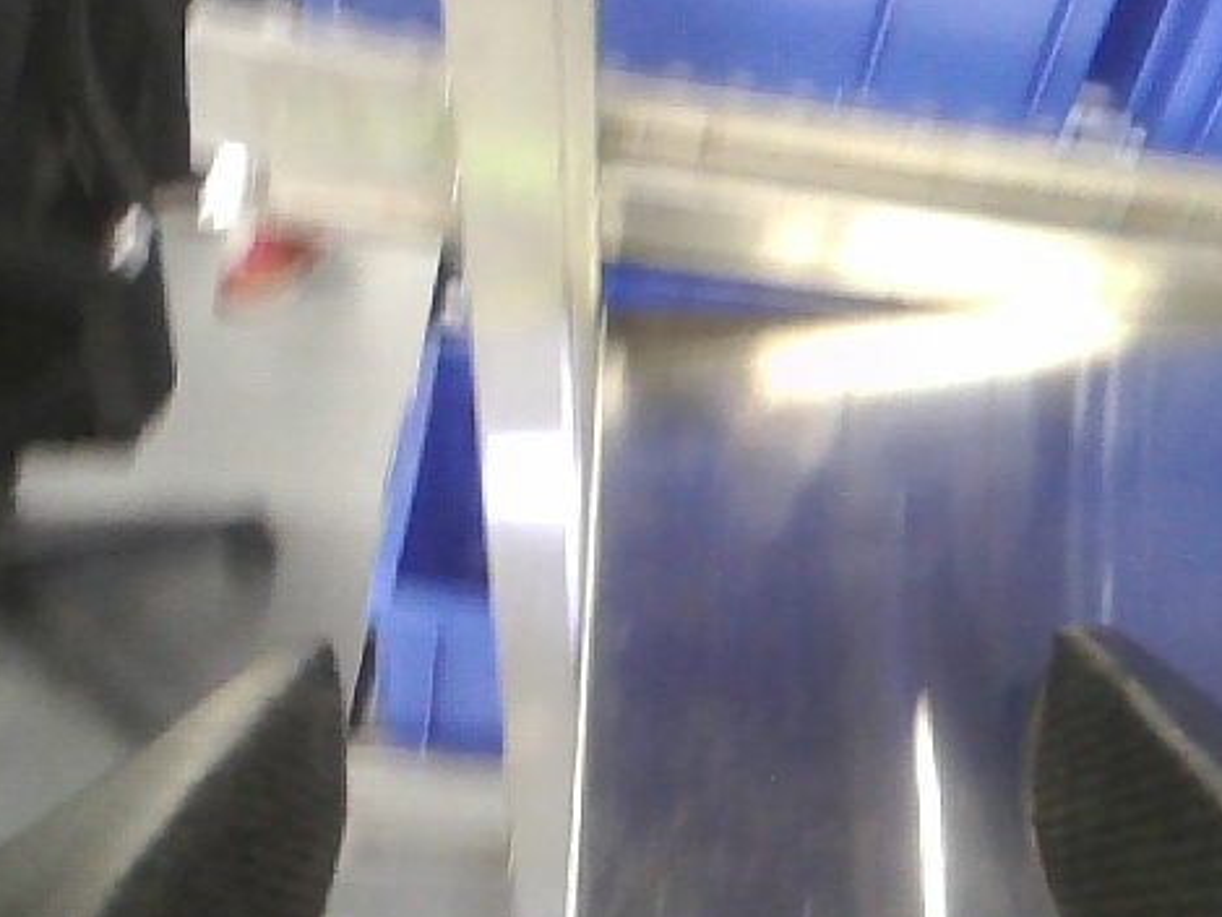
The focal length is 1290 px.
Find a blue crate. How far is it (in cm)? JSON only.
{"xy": [431, 613], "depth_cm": 86.7}
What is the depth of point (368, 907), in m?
1.203
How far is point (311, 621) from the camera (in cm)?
148.9
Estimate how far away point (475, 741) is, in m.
0.956
